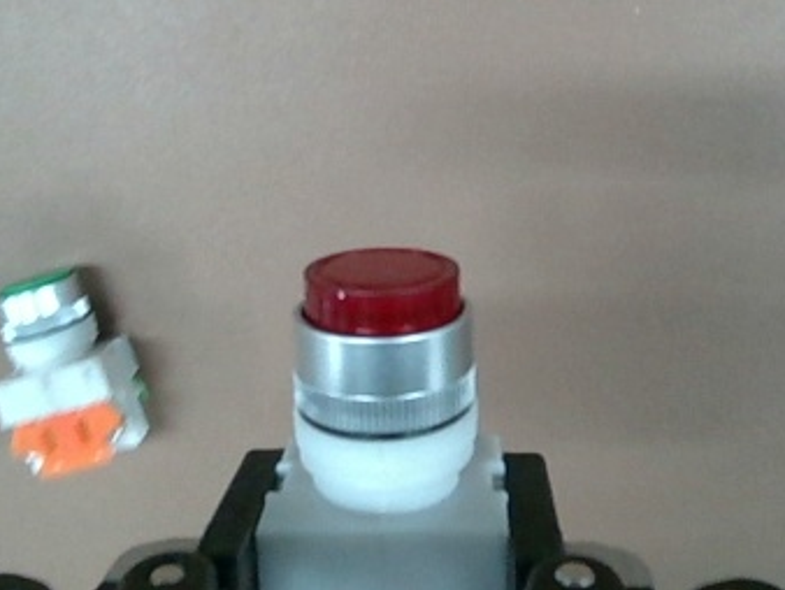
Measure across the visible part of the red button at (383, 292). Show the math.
Actual size ~ 2.2 cm
Opposite edges: (307, 292), (458, 292)
Apparent size = 458 - 307 = 151 px
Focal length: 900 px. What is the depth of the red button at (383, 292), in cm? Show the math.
Depth = focal length * actual size / apparent size = 900 * 2.2 / 151 = 13.1 cm
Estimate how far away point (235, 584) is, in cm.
12.4
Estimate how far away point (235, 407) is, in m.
0.319
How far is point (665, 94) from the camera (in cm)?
30.7
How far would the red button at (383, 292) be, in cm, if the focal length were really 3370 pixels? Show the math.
Depth = focal length * actual size / apparent size = 3370 * 2.2 / 151 = 49.1 cm
